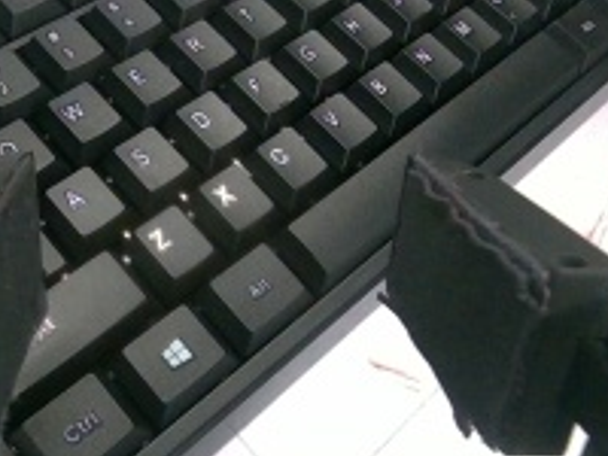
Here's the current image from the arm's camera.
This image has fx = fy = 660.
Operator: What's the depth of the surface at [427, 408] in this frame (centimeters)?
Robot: I'd estimate 16.2 cm.
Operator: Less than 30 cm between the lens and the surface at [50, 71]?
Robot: Yes
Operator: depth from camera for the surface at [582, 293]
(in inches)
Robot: About 3.2 in from the camera.
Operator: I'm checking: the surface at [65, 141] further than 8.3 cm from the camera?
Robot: Yes
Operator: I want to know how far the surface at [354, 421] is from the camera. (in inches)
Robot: Approximately 6.1 in.
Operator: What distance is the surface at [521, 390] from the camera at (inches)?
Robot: Roughly 3.3 in.
